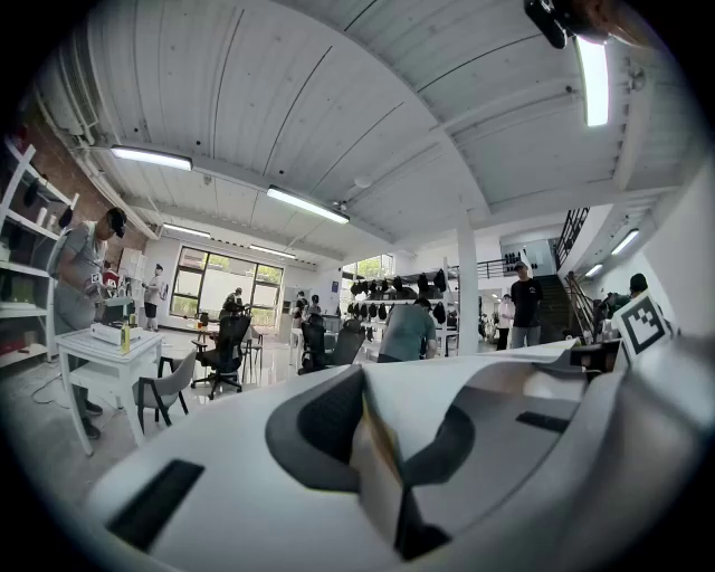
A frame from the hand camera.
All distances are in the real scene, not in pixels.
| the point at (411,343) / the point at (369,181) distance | 1.70m |
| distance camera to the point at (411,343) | 1.37m |
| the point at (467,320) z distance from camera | 2.10m |
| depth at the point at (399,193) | 2.17m |
